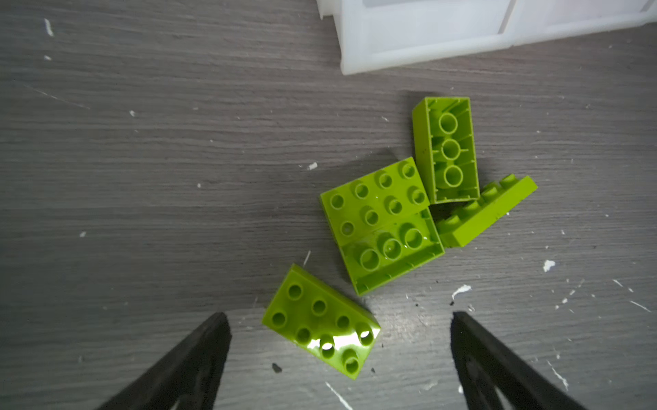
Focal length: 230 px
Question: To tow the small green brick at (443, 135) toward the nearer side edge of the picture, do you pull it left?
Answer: no

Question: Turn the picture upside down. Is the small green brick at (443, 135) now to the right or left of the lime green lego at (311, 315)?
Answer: left

